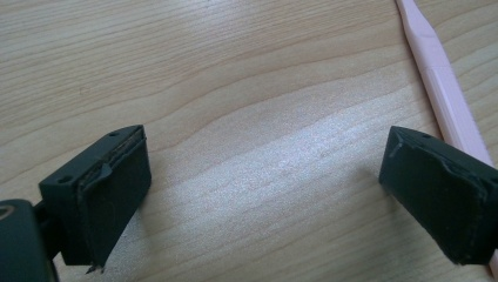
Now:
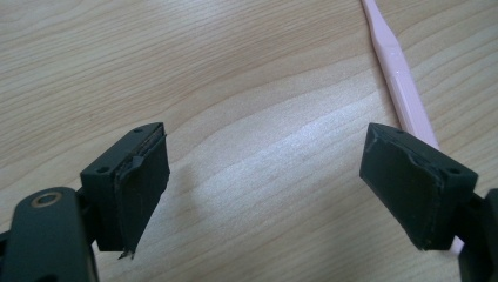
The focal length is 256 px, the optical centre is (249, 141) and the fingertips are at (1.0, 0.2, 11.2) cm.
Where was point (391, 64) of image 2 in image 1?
[427, 56]
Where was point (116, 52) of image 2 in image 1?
[118, 24]
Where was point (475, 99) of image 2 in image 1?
out of view
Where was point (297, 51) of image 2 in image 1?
[319, 37]
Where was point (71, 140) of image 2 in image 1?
[54, 114]
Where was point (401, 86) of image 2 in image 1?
[440, 80]
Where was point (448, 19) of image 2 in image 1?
[490, 15]
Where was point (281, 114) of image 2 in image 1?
[298, 102]
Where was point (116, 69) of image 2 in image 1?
[116, 42]
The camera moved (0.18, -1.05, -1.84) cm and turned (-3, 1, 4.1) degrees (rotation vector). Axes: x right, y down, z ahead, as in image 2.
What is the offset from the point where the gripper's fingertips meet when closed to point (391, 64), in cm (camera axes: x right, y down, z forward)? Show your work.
In image 1: (427, 56)
Lens distortion: small
Without the rotation = (427, 56) rotated by (3, -1, -4.1) degrees = (417, 29)
Parallax in y = 29 − 64 = -35 px
Pixels from centre = 29 − 141 = -112 px
Depth = (focal length × move down − pixels from centre × move ahead) ÷ parallax = (256 × (-1.05) − (-112) × (-1.84)) ÷ (-35) = (-268.8 − 206.08) ÷ (-35) = -474.88 ÷ (-35) = 13.6 cm
Right of the camera = (x − centre x) × depth ÷ focal length = (391 − 249) × 13.6 ÷ 256 = 7.5 cm
Down from the camera = (y − centre y) × depth ÷ focal length = (64 − 141) × 13.6 ÷ 256 = -4.1 cm
Offset = (right, down, depth) − fingertips = (7.5, -4.1, 13.6) − (1.0, 0.2, 11.2) = (6.5, -4.3, 2.4) cm
Between the fingers? no
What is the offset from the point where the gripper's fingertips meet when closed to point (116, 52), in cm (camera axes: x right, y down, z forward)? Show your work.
In image 1: (118, 24)
Lens distortion: small
Without the rotation = (118, 24) rotated by (3, -1, -4.1) degrees = (100, 16)
Parallax in y = 16 − 52 = -36 px
Pixels from centre = 16 − 141 = -125 px
Depth = (focal length × move down − pixels from centre × move ahead) ÷ parallax = (256 × (-1.05) − (-125) × (-1.84)) ÷ (-36) = (-268.8 − 230) ÷ (-36) = -498.8 ÷ (-36) = 13.9 cm
Right of the camera = (x − centre x) × depth ÷ focal length = (116 − 249) × 13.9 ÷ 256 = -7.2 cm
Down from the camera = (y − centre y) × depth ÷ focal length = (52 − 141) × 13.9 ÷ 256 = -4.8 cm
Offset = (right, down, depth) − fingertips = (-7.2, -4.8, 13.9) − (1.0, 0.2, 11.2) = (-8.2, -5.0, 2.7) cm
Between the fingers? no
